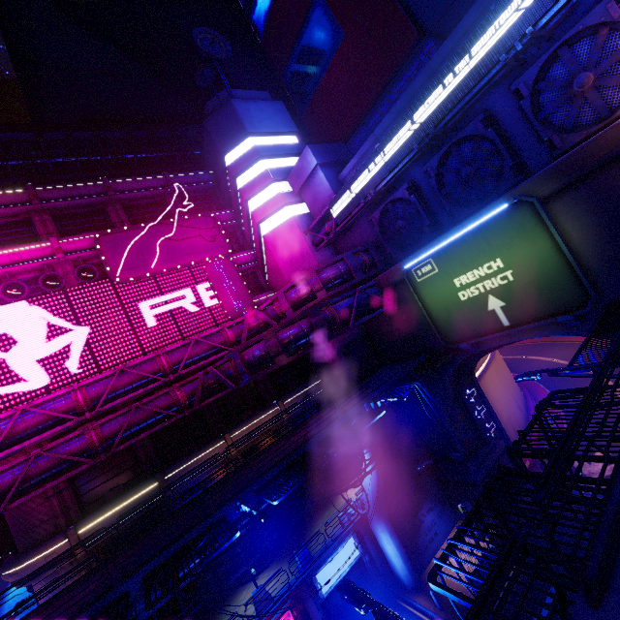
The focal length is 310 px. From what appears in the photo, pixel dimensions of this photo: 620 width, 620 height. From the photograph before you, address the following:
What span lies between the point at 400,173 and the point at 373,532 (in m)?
23.8

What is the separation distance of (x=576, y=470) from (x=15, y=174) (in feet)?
146

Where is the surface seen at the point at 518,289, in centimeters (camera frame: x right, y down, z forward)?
(985, -98, 1462)

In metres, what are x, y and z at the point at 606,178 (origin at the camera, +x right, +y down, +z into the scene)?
(11.16, -4.93, 11.65)

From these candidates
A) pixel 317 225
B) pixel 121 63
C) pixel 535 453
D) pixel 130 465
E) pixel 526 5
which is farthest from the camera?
pixel 121 63

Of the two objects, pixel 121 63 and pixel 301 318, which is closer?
pixel 301 318

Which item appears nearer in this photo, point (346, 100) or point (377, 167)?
point (377, 167)

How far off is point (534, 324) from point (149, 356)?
22.7 meters

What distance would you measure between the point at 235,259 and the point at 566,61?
2480 cm

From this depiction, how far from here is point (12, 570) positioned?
17.7 m

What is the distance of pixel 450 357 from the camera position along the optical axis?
17562 mm

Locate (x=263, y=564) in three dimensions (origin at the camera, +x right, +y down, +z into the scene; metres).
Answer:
(-3.39, 18.35, 22.38)

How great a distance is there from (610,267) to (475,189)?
751 cm

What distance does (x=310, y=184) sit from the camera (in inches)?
1043

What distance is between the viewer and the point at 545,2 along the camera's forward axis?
11.8 metres

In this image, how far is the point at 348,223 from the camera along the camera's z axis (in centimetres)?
2464

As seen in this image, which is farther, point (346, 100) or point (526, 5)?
point (346, 100)

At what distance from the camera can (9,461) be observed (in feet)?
62.5

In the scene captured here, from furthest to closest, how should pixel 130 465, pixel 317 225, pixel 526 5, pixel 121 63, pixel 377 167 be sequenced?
1. pixel 121 63
2. pixel 317 225
3. pixel 130 465
4. pixel 377 167
5. pixel 526 5

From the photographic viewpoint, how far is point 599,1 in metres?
11.8

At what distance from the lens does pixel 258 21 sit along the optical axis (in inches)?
1363

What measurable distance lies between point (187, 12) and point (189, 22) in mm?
1758

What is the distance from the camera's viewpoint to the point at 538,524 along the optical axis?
6.74 metres
